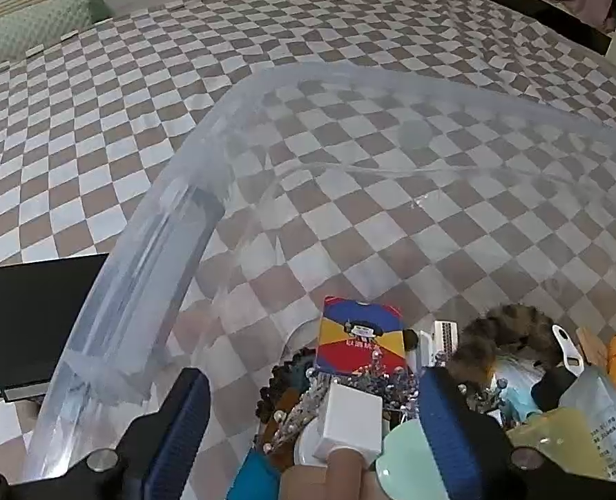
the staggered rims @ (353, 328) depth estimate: not in view
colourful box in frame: yes
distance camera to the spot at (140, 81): 0.578m
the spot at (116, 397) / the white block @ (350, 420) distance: 0.127m
